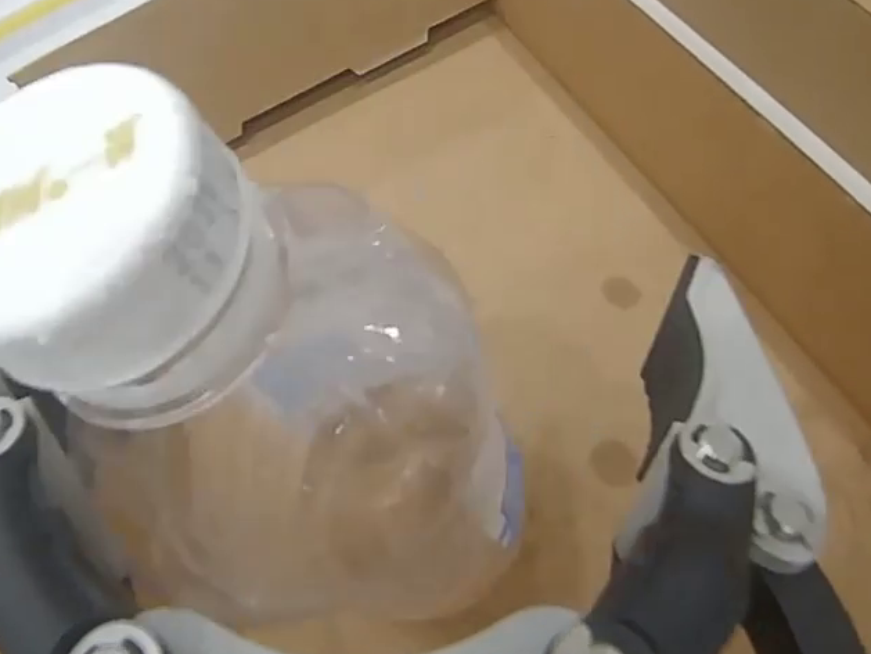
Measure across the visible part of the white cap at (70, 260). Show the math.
Actual size ≈ 2.9 cm
Edge pixels: (9, 373), (168, 83)
Size in the image = √((168 − 9)² + (373 − 83)²) = 331 px
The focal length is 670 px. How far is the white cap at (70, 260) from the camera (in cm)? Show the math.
Depth = focal length × actual size ÷ size in the image = 670 × 2.9 ÷ 331 = 5.9 cm
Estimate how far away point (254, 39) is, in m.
0.282
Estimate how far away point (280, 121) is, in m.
0.308
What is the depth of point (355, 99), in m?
0.304
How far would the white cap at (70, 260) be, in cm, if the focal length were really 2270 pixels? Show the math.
Depth = focal length × actual size ÷ size in the image = 2270 × 2.9 ÷ 331 = 19.9 cm
